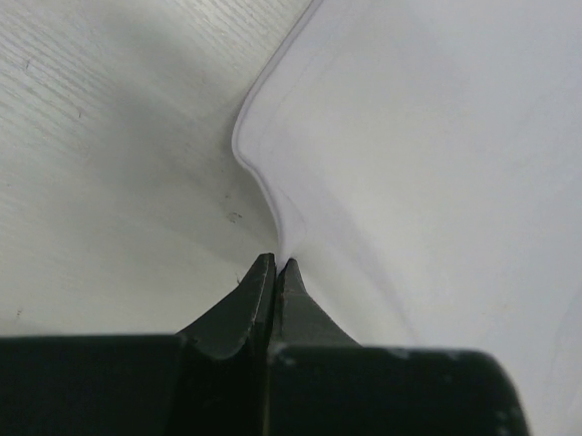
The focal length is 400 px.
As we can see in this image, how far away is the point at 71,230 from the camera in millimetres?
184

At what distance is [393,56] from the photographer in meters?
0.194

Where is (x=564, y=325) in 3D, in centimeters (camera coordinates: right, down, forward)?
(27.0, 10.6, 38.4)

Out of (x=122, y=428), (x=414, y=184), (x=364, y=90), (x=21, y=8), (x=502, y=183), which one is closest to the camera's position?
(x=122, y=428)

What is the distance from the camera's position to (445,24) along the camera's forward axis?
0.640 feet

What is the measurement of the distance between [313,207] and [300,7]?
0.100 metres

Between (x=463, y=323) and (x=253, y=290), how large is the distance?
0.901ft

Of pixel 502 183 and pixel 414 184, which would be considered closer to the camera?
pixel 414 184

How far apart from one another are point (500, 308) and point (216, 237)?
0.843ft

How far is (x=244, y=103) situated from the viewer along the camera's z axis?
181 millimetres

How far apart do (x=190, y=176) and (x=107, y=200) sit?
0.039 m

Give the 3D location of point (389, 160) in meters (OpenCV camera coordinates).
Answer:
(0.056, -0.032, 0.223)

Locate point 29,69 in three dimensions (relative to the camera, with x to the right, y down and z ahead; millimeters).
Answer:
(-100, -57, 150)

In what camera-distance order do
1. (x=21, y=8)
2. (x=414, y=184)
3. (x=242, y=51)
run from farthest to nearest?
(x=414, y=184)
(x=242, y=51)
(x=21, y=8)

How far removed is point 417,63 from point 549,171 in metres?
0.142

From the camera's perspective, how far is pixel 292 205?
0.216 m

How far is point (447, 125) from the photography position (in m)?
0.224

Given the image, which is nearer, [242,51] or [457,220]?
[242,51]

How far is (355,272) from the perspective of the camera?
0.835 ft

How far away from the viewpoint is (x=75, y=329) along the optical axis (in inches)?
8.29

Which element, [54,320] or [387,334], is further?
[387,334]

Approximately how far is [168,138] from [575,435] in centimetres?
62.7

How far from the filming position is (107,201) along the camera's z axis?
0.183 metres
